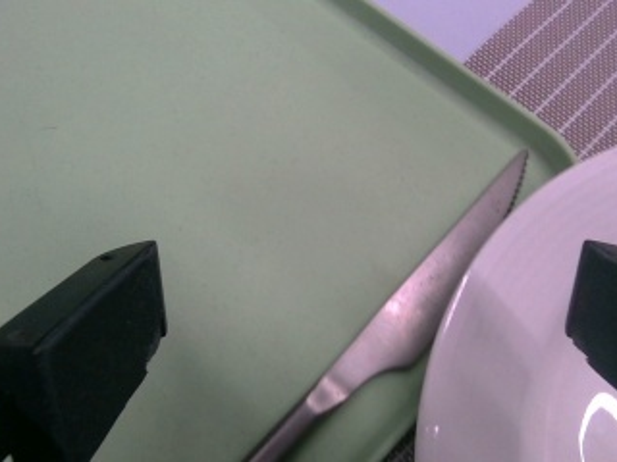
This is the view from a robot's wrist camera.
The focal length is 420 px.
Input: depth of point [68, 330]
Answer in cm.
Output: It's roughly 6.3 cm from the lens.
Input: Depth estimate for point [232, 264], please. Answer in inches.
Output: 6.5 in or so.
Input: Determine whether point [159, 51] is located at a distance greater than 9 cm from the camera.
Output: Yes
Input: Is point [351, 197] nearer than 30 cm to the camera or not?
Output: Yes
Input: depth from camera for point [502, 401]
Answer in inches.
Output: It's about 4.5 in away.
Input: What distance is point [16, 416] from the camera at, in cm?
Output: 6.0 cm.
